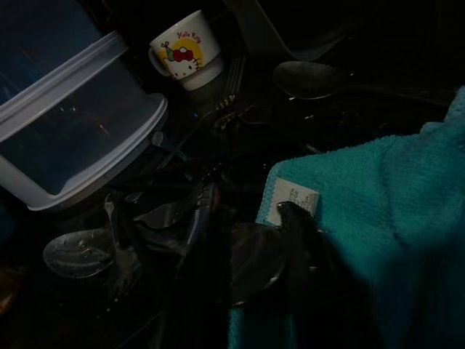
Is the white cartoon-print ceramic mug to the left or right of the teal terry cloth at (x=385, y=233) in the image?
left

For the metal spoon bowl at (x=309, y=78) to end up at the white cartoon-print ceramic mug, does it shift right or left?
left

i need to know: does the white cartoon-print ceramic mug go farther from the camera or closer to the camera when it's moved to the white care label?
closer

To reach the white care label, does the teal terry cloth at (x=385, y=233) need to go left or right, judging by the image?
left

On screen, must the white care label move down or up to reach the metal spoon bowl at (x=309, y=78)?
up

